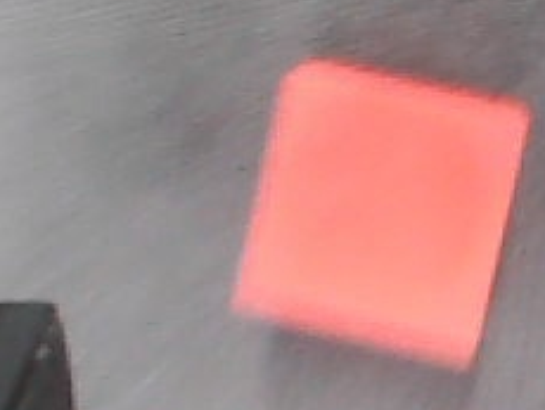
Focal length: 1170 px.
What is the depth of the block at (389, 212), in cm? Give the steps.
Physical span ≈ 3.5 cm
Edges: (259, 183), (504, 238)
Apparent span = √((504 − 259)² + (238 − 183)²) = 251 px
Distance from the camera = focal length × physical span / apparent span = 1170 × 3.5 / 251 = 16.3 cm
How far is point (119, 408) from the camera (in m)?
0.19
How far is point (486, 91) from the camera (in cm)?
18.6
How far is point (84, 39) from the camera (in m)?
0.19
